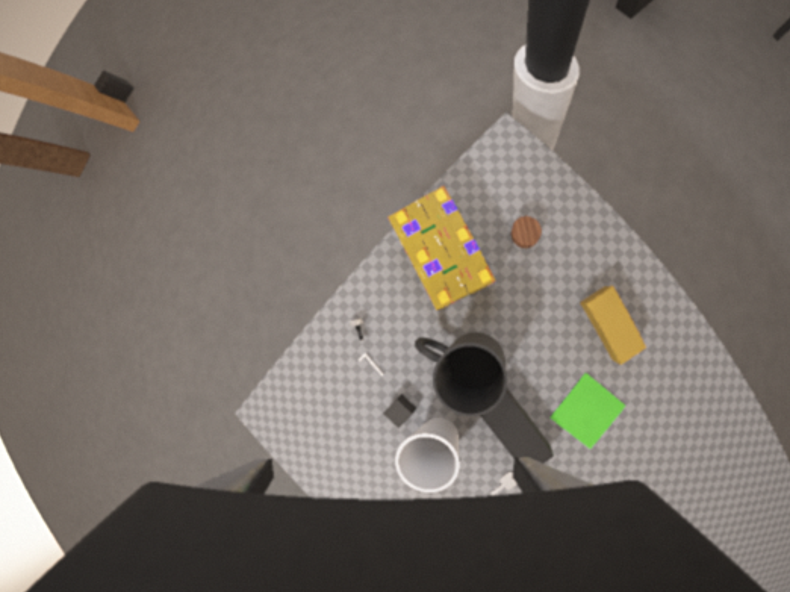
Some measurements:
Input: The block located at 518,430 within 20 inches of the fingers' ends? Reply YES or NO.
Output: YES
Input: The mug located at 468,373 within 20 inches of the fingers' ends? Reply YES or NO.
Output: YES
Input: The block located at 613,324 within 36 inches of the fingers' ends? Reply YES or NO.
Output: YES
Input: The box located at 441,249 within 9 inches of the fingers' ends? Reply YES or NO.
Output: NO
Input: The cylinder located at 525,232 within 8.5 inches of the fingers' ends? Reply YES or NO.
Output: NO
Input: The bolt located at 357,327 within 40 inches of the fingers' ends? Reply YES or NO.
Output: YES
